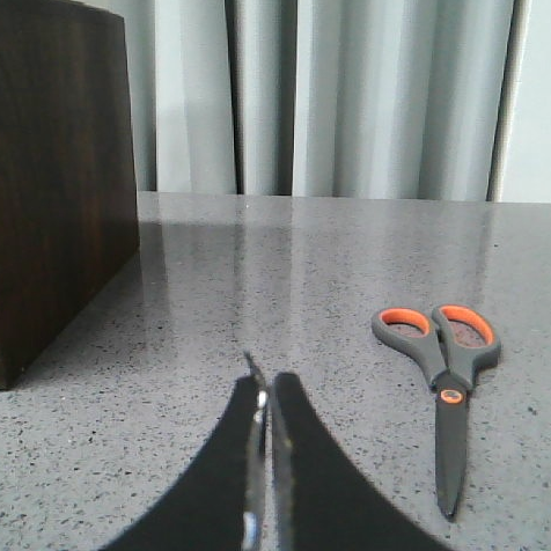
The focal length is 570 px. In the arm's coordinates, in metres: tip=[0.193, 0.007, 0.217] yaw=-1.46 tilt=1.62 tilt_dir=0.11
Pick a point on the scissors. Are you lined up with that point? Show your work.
Scissors: pixel (443, 383)
Going straight down, the gripper lands: below the image
Offset right in the image: about 0.094 m
Offset up in the image: about 0.171 m
Image right, in the arm's axes = (cos(yaw), sin(yaw)) = (cos(-1.46), sin(-1.46)) = (0.111, -0.994)
Image up, in the arm's axes = (-sin(yaw), cos(yaw)) = (0.994, 0.111)
Move = offset right * image right + offset up * image up = 0.094 * (0.111, -0.994) + 0.171 * (0.994, 0.111) = (0.180, -0.074) m
Target = tip + move = (0.193, 0.007) + (0.180, -0.074) = (0.373, -0.067) m
Distance to move = sqrt(0.180^2 + (-0.074)^2) = 0.195 m
Lined up (within 0.02 m)? 0.195 >= 0.02, so no
